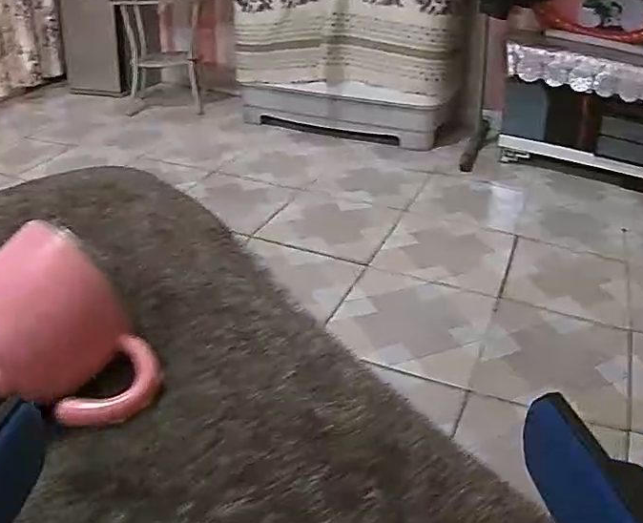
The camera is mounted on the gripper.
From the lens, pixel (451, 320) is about 114.9 cm away.
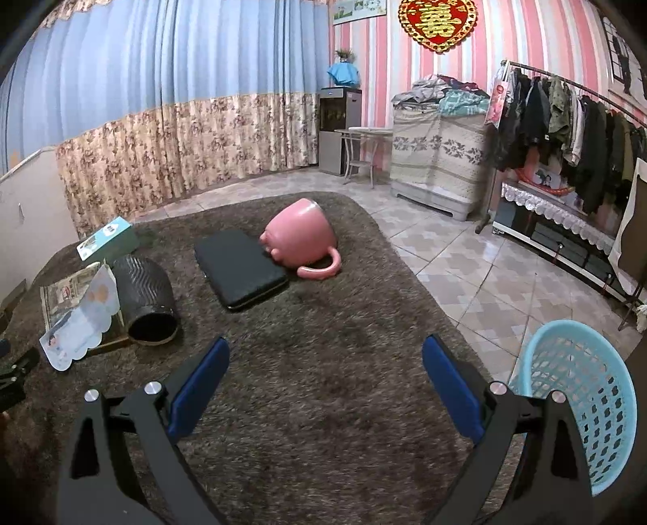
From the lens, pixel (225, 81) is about 174.9 cm away.
